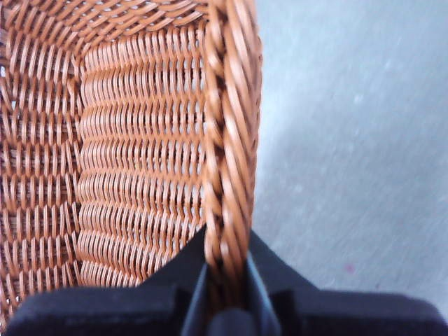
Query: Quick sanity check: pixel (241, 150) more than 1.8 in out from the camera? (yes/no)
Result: yes
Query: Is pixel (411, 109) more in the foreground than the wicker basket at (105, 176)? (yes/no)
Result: no
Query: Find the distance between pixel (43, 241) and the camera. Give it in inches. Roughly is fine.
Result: 9 in
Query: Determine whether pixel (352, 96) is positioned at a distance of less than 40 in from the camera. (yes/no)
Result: yes
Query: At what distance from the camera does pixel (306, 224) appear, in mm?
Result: 440 mm
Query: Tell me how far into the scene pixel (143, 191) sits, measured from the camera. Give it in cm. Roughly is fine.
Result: 21 cm
